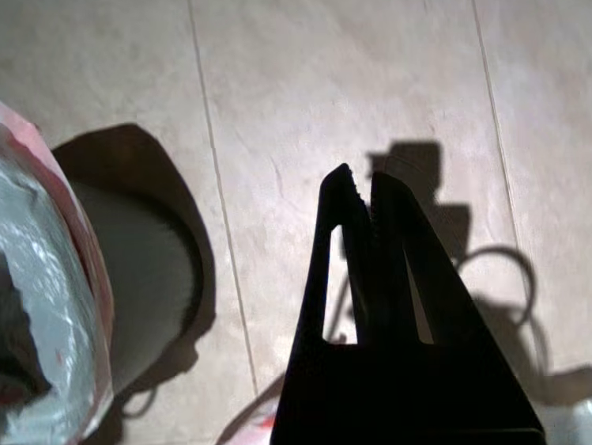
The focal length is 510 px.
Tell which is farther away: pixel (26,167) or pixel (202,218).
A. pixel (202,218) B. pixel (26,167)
A. pixel (202,218)
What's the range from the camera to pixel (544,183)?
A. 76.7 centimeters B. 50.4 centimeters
B. 50.4 centimeters
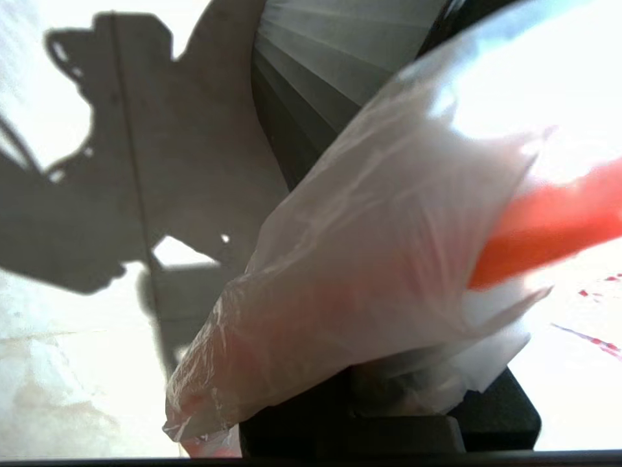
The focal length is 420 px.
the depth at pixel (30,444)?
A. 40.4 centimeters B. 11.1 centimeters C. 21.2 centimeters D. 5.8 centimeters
A. 40.4 centimeters
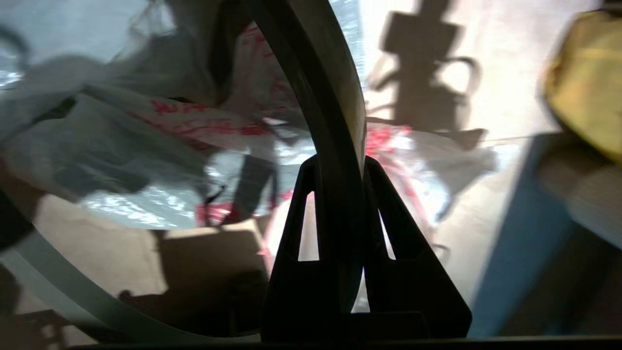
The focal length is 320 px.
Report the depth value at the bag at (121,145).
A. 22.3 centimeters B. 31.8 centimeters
A. 22.3 centimeters
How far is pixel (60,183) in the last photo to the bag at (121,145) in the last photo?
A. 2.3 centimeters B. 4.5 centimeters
B. 4.5 centimeters
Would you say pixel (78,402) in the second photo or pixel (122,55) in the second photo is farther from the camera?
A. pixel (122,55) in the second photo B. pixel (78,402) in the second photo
B. pixel (78,402) in the second photo
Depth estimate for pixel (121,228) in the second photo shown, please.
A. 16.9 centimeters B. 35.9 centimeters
B. 35.9 centimeters
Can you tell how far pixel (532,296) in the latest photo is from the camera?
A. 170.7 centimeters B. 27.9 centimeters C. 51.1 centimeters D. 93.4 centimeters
D. 93.4 centimeters
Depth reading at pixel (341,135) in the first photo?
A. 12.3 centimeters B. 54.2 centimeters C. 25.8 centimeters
B. 54.2 centimeters
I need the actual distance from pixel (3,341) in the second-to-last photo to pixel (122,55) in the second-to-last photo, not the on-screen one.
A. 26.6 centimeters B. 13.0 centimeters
A. 26.6 centimeters
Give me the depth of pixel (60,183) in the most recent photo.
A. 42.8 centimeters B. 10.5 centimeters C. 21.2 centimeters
C. 21.2 centimeters
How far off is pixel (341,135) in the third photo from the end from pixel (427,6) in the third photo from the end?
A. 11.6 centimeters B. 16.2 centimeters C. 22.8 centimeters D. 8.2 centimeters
B. 16.2 centimeters
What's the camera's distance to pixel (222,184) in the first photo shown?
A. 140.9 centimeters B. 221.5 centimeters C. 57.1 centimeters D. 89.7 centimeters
C. 57.1 centimeters
